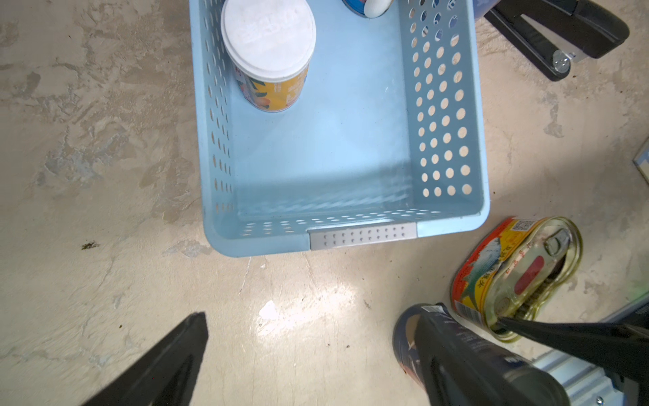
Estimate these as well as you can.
how far to strafe and how far to raise or lower to aim at the light blue basket at (314, 175)
[inches] Answer in a sentence.
Slide 0.1 inches left and 0.1 inches up.

What's the depth to the light blue basket at (314, 175)? [inches] Tell me briefly.
9.2 inches.

